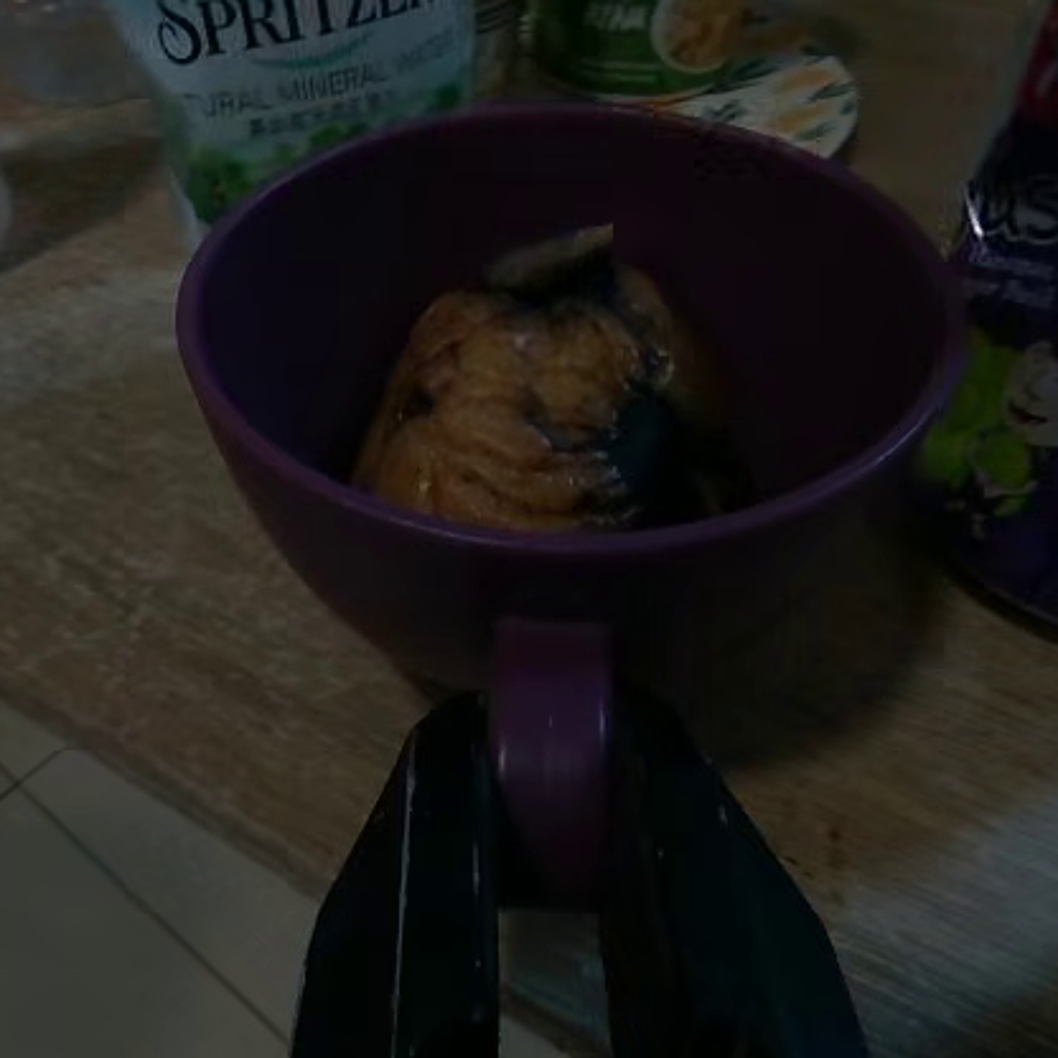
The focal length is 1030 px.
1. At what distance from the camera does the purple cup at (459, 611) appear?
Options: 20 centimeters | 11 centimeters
11 centimeters
